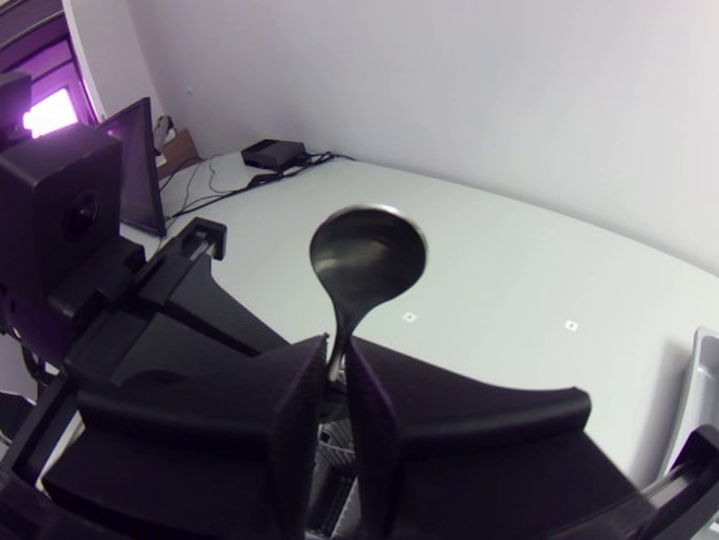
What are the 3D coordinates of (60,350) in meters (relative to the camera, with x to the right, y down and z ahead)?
(-0.109, 0.032, 0.087)

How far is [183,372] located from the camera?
8.9 cm

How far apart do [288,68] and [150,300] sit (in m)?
1.038

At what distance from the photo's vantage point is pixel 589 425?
292 mm

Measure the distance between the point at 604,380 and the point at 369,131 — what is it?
790 mm

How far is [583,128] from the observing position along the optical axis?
47.3 centimetres

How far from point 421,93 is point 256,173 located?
1.988 feet

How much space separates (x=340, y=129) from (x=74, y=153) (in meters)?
0.945

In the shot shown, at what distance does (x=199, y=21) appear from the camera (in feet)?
3.472

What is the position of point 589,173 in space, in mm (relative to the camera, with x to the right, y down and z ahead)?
(433, -172, 513)

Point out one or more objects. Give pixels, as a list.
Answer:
- spoon bowl [369,258]

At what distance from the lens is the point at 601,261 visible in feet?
1.545

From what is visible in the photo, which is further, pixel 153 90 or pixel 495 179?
pixel 153 90

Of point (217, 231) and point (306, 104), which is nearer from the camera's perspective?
point (217, 231)

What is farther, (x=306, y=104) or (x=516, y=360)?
(x=306, y=104)

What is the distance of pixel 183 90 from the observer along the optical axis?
5.220 ft

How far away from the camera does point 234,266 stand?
65.9 centimetres

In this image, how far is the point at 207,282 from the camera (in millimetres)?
122
